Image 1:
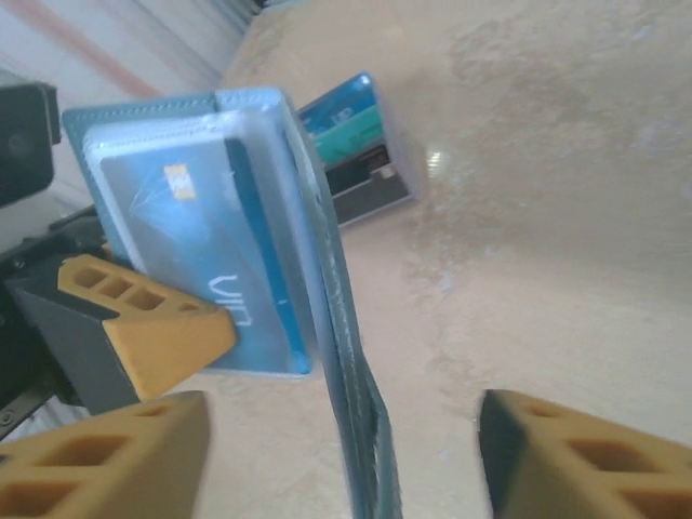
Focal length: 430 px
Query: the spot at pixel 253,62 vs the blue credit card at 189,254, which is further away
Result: the spot at pixel 253,62
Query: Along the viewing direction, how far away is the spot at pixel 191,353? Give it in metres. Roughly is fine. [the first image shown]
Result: 0.15 m
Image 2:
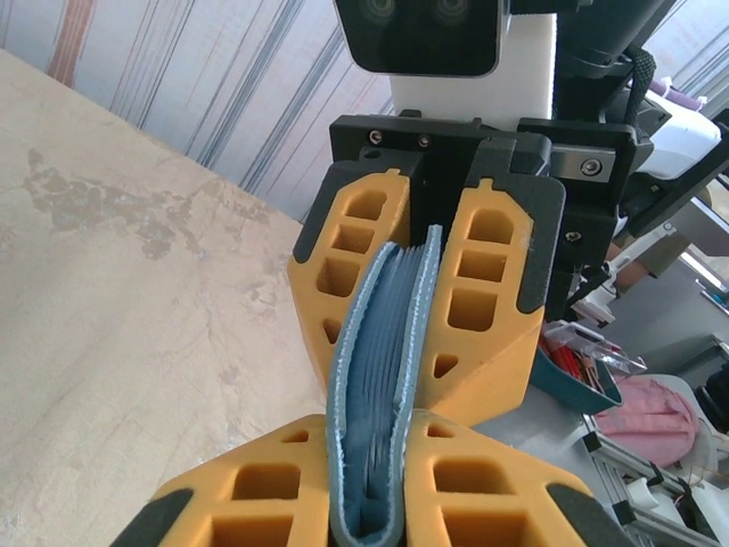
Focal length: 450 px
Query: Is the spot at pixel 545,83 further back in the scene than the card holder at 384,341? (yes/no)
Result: yes
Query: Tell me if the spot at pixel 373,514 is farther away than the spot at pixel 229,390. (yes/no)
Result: no
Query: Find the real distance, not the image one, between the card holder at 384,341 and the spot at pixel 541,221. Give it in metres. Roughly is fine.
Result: 0.05 m
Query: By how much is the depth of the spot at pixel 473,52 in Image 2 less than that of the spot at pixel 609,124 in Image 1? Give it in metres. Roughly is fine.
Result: 0.22 m
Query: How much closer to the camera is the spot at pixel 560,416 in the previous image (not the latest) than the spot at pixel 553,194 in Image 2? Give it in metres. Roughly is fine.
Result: 0.04 m
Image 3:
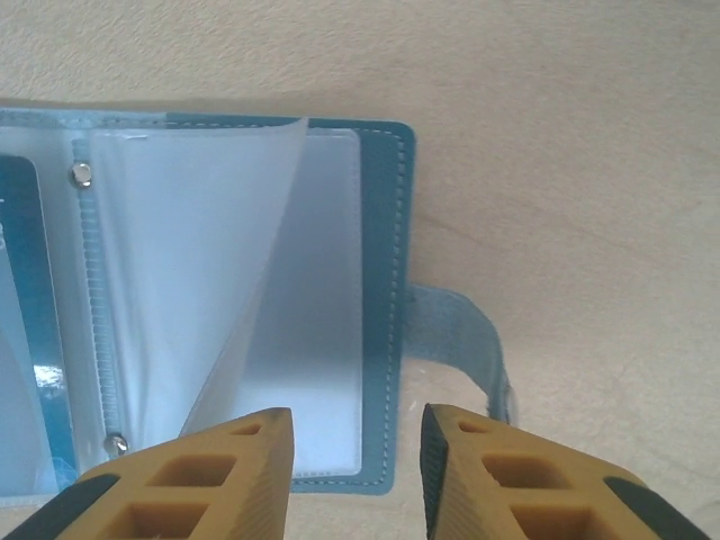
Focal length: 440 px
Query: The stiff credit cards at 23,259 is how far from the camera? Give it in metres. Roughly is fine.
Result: 0.10 m
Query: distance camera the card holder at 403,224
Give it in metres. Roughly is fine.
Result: 0.11 m
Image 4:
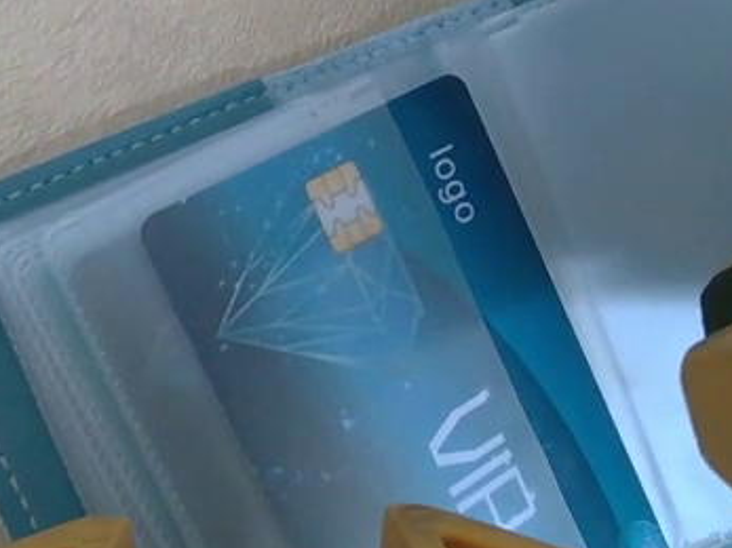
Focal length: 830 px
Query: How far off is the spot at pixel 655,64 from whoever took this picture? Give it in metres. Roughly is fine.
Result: 0.15 m
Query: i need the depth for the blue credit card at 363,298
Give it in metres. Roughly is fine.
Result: 0.12 m
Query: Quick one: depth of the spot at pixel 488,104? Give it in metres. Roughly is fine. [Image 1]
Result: 0.41 m
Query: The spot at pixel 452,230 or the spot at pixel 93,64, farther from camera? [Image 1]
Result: the spot at pixel 93,64
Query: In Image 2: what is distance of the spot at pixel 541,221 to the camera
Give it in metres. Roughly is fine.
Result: 0.11 m
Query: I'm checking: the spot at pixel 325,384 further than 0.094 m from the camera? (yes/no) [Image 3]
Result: yes
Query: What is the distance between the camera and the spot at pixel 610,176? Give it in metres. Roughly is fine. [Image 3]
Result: 0.12 m
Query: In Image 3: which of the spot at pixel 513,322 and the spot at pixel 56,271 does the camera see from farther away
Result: the spot at pixel 513,322
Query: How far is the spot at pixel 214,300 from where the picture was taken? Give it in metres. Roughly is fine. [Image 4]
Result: 0.11 m
